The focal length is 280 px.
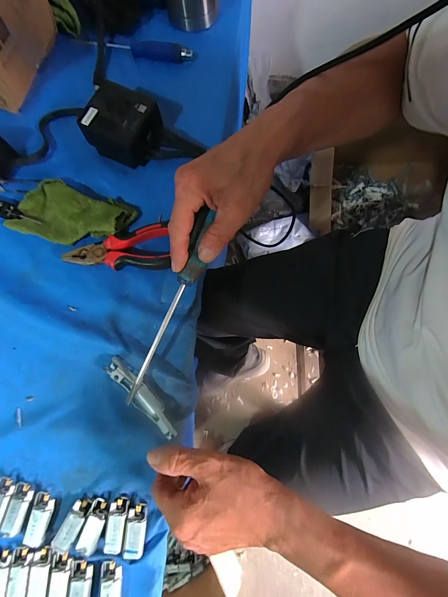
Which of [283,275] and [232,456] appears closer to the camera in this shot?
[232,456]

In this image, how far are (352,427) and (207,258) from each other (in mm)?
337

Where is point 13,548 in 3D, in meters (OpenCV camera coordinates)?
(-0.217, 0.258, 0.284)

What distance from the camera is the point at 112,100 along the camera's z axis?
0.341 meters

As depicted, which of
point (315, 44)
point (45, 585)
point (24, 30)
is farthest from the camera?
point (315, 44)

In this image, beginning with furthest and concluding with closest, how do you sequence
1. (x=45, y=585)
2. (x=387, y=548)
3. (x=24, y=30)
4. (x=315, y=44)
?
1. (x=315, y=44)
2. (x=24, y=30)
3. (x=45, y=585)
4. (x=387, y=548)

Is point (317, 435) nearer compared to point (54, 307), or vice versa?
point (54, 307)

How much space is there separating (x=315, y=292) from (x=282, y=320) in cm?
7.4

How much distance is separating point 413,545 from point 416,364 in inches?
34.90

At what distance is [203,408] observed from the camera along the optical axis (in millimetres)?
930

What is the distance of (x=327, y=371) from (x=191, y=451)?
0.931 feet

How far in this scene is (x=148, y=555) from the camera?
280mm

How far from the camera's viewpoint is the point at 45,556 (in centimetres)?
28.1

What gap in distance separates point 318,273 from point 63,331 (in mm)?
386

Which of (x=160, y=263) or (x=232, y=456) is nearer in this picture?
(x=232, y=456)

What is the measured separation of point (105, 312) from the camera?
34.1 cm

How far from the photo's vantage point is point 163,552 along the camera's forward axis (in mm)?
287

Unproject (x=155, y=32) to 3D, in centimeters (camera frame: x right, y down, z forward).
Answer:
(-10.0, -38.8, 40.2)

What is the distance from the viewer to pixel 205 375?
0.837 m

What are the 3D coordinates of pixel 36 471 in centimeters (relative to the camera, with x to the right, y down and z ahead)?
(-20.9, 19.2, 30.6)

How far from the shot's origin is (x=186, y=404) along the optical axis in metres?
0.320

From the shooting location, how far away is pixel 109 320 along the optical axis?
1.104 ft

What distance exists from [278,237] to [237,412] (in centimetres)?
63.9
